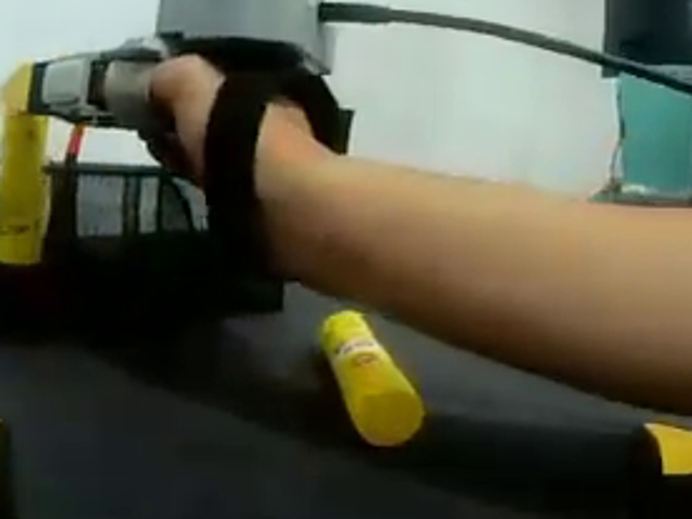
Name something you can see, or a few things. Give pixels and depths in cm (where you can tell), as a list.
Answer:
- cable (602,58)
- upright yellow glue stick (18,174): 25.6 cm
- black mesh holder (126,241)

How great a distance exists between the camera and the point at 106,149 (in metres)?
0.599

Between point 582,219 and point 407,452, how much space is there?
0.119 metres

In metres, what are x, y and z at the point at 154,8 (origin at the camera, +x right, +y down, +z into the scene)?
(-0.247, -0.321, 0.598)

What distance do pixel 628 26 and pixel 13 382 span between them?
1183 millimetres

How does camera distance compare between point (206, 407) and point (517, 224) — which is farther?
point (206, 407)

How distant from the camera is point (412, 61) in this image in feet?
3.593

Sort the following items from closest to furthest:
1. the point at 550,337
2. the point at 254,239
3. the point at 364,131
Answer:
the point at 550,337
the point at 254,239
the point at 364,131

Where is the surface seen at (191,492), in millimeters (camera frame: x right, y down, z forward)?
(-52, 83, 168)

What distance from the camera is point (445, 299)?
0.557 feet

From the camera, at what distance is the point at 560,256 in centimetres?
15.7

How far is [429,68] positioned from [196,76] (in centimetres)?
106.7

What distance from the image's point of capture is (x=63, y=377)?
0.768ft

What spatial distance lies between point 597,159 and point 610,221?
2531 millimetres

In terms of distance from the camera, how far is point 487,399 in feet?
0.895

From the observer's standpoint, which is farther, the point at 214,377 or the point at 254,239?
the point at 214,377

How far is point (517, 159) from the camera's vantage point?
166.9 cm

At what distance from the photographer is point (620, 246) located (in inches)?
6.02
